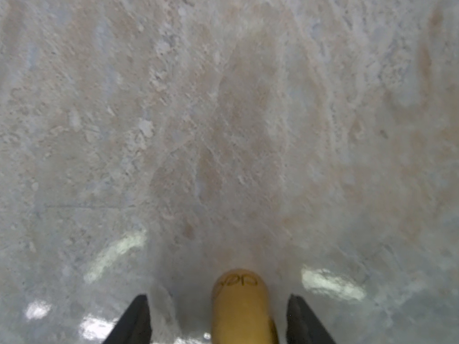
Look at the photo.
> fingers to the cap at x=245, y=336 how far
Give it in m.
The gap is 0.024 m.
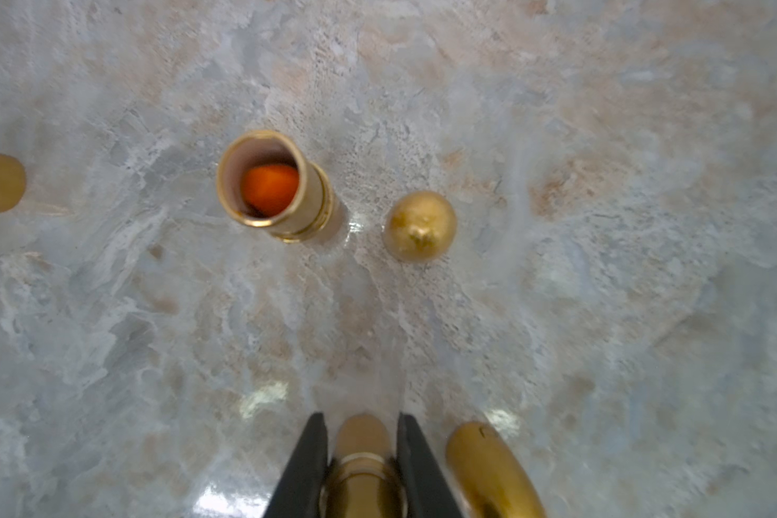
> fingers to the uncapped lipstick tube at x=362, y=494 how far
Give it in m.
The gap is 0.022 m.
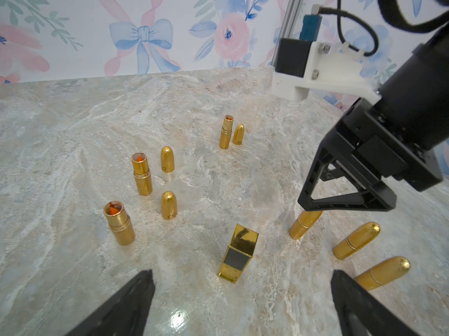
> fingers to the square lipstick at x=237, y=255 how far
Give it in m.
The gap is 0.076 m.
